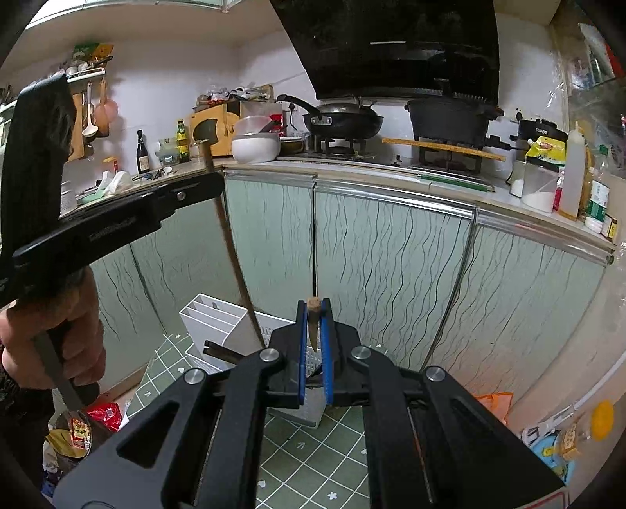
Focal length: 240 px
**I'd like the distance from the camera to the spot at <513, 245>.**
397 millimeters

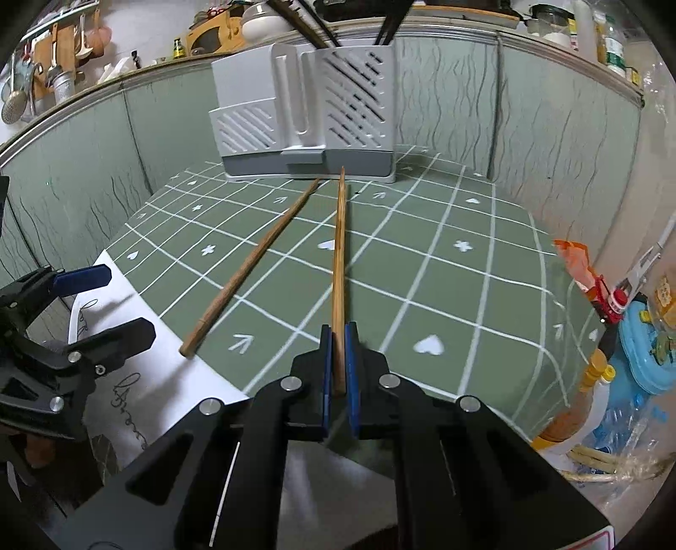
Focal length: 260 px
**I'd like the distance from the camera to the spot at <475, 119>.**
502 millimeters

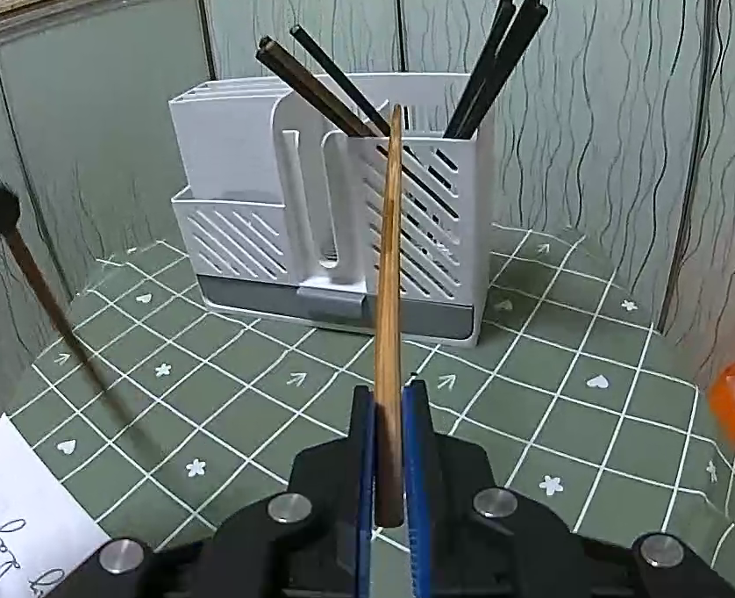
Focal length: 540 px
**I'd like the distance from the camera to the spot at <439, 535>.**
78 millimeters

